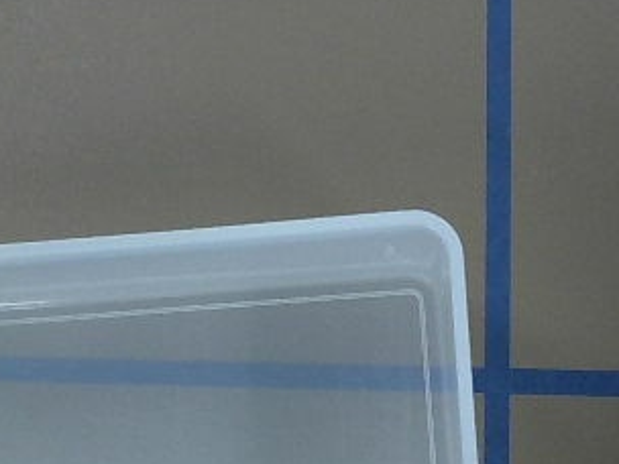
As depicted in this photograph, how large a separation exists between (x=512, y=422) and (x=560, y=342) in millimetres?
36

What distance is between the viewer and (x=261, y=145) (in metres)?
0.395

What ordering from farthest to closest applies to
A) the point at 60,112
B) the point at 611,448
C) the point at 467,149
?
the point at 60,112 > the point at 467,149 > the point at 611,448

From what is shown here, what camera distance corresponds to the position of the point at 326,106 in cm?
39.3

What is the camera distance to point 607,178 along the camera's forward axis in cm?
37.1

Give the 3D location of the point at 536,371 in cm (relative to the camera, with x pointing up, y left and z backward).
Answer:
(-5.5, -8.9, -36.6)

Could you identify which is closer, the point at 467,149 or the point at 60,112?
the point at 467,149

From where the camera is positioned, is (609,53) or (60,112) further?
(60,112)

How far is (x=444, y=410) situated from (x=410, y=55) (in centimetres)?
14.5

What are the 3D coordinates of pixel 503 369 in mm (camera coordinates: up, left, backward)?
(-54, -76, -368)

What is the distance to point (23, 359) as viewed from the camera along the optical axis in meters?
0.399

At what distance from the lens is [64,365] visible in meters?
0.396

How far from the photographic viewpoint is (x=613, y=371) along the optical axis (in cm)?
36.2

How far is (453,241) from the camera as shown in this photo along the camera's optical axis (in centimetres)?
27.9

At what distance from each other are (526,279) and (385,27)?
12.0cm

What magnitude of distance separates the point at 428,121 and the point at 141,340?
5.77 inches

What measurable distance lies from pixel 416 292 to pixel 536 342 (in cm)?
5.1

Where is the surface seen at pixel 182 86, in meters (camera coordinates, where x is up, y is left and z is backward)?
(0.061, 0.053, -0.403)

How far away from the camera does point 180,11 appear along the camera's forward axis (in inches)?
16.05

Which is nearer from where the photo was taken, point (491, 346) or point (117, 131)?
point (491, 346)

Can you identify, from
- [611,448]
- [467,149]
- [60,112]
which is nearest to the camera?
[611,448]

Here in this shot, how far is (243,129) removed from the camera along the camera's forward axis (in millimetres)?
397

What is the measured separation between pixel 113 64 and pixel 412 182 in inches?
5.39
